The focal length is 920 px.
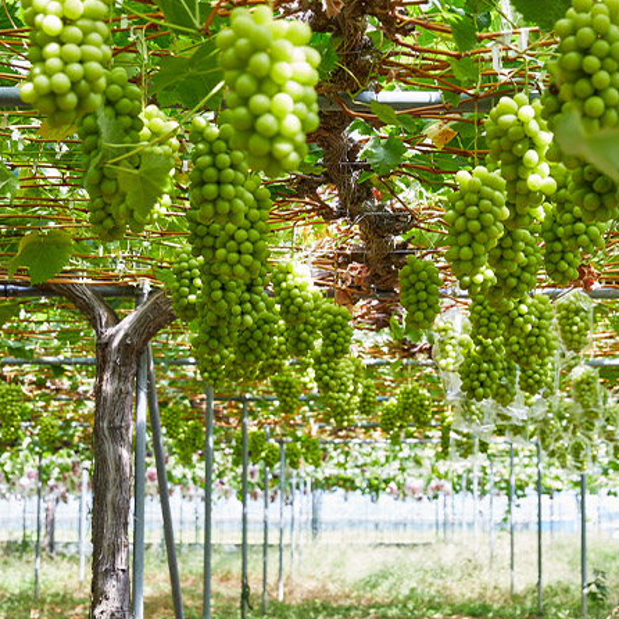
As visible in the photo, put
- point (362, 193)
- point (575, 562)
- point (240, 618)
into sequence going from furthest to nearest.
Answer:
point (575, 562)
point (240, 618)
point (362, 193)

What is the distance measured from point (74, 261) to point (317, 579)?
39.2ft

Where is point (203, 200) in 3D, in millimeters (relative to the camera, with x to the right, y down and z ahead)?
(-202, -208, 1796)

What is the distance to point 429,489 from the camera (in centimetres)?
2366

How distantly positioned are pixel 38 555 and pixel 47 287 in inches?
338

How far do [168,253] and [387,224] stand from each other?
1.23 meters

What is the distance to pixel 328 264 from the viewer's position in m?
5.49

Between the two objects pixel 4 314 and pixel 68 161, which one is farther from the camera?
pixel 4 314

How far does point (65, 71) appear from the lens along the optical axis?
4.66 ft

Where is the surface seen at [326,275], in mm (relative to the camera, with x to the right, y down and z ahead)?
(105, -200, 5481)

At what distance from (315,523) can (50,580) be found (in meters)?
7.74

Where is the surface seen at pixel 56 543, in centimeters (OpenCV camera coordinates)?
(-714, 662, 2638)

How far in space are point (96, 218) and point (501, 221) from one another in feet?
3.21

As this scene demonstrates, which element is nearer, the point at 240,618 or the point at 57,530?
the point at 240,618

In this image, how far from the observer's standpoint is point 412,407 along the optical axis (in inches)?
299

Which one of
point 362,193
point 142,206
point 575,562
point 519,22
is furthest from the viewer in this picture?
point 575,562

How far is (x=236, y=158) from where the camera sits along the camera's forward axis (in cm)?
176

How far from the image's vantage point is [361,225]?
14.0ft

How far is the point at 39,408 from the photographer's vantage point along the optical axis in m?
12.6

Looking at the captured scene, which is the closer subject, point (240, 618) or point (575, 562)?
point (240, 618)

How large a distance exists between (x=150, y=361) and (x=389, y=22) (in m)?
3.73

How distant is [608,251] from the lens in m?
4.72

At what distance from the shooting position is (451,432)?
11740mm
